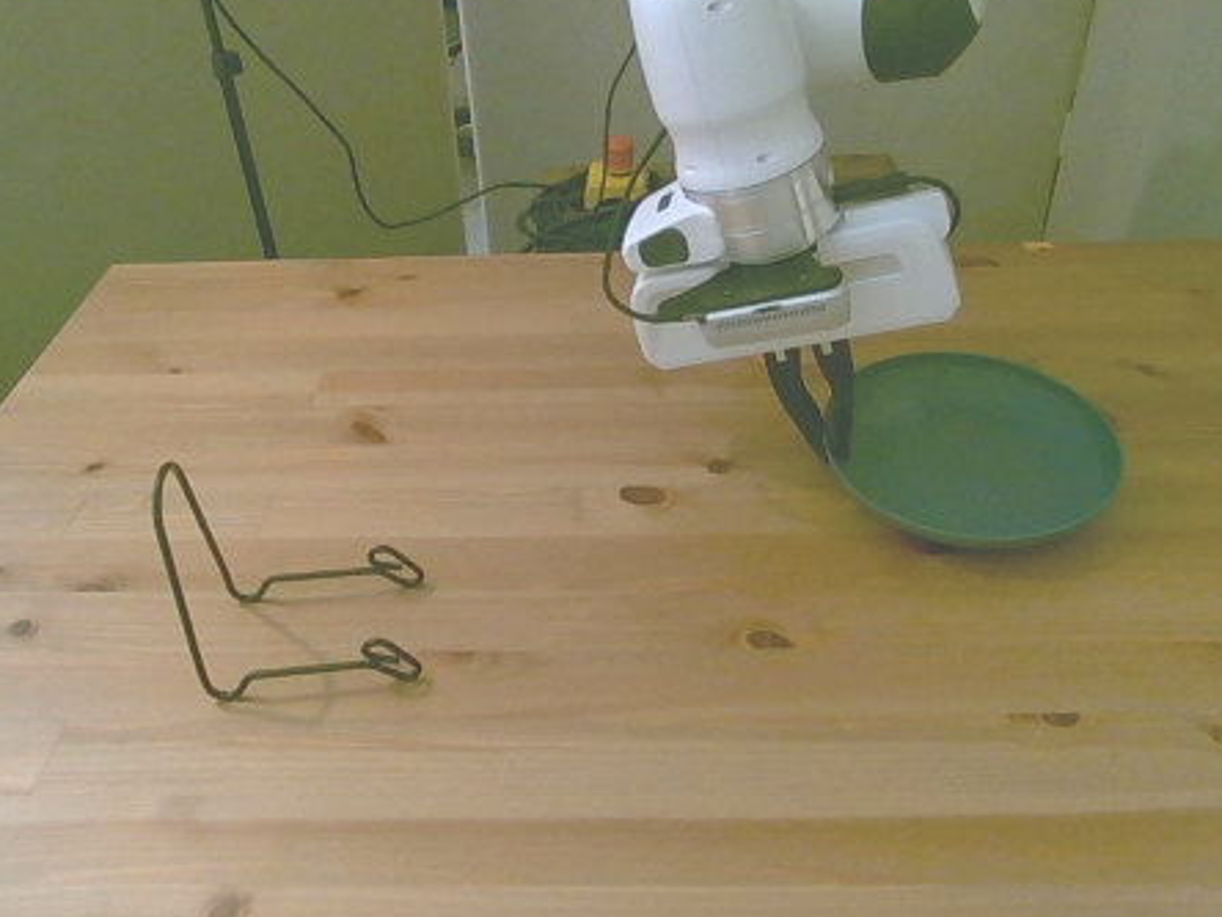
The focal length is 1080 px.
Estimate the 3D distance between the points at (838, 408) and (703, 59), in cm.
25.7
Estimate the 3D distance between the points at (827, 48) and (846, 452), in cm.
26.4
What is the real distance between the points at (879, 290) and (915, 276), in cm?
2.2
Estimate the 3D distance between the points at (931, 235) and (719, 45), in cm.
16.7
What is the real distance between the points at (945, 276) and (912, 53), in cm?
12.8
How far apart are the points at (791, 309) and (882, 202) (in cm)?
8.4
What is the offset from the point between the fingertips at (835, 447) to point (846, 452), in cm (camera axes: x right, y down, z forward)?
0.4, 0.2, -1.3
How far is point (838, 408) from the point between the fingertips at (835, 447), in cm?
4.2
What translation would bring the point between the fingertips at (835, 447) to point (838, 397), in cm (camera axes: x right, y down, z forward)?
-0.6, -3.6, -3.5
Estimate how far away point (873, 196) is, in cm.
62.0
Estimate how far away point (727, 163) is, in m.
0.589
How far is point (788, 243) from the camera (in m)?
0.608
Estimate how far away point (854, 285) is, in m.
0.638
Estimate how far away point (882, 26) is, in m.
0.593
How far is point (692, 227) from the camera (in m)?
0.620
